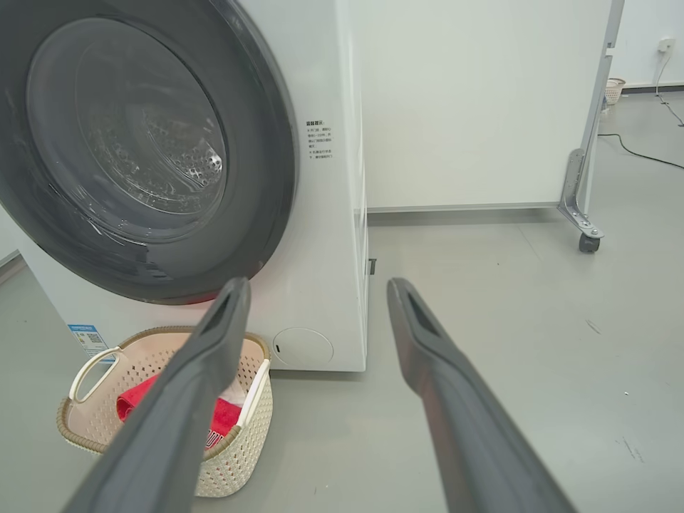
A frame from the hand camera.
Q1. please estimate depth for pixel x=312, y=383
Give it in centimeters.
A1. 63.6 centimeters.

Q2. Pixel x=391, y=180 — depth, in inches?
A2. Around 42.0 inches.

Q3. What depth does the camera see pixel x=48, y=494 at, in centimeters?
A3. Maybe 47.6 centimeters.

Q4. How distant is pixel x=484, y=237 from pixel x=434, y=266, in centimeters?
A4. I get 22.0 centimeters.

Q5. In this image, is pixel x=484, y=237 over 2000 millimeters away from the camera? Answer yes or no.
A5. No.

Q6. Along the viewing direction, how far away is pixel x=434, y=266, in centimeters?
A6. Pixel x=434, y=266 sits about 95.3 centimeters away.

